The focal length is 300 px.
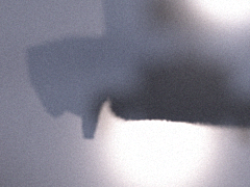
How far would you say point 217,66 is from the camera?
124mm

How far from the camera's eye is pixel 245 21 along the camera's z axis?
0.117 meters

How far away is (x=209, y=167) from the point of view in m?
0.136

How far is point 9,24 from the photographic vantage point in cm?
13.7

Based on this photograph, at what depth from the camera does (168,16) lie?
0.123 m

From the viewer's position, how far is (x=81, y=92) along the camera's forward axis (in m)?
0.139

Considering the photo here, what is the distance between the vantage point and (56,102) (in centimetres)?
14.2
